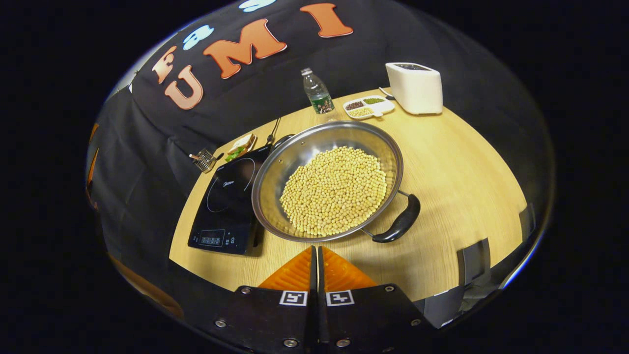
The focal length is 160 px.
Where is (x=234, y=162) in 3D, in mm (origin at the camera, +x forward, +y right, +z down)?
(438, -248, -62)

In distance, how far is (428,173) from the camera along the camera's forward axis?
0.22 meters

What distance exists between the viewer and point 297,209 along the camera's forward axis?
27.0cm

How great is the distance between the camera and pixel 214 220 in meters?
0.30

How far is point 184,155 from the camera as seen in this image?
0.72m

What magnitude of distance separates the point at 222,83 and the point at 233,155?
44.7cm

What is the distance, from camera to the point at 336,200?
0.832 feet

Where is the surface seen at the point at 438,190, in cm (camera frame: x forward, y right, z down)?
(19.5, 19.7, 1.8)

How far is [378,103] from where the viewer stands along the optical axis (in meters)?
0.42

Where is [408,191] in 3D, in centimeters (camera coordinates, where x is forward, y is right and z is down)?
(21.9, 15.0, 2.1)

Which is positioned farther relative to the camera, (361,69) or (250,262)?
(361,69)

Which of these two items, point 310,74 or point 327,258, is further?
point 310,74

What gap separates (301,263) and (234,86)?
82.8 cm

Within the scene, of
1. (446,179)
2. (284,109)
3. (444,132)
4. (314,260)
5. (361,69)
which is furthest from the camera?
(284,109)

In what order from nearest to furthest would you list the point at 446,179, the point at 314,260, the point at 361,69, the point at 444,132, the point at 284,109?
1. the point at 314,260
2. the point at 446,179
3. the point at 444,132
4. the point at 361,69
5. the point at 284,109

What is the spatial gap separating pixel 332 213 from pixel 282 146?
18.6 cm

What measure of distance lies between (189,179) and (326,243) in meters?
1.13

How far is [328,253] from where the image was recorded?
122 millimetres

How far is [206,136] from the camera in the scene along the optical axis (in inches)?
30.41

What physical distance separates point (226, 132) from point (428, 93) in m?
0.96

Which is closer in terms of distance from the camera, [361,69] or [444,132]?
[444,132]

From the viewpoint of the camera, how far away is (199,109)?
2.002 ft

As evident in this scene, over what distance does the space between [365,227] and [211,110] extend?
92.0 centimetres
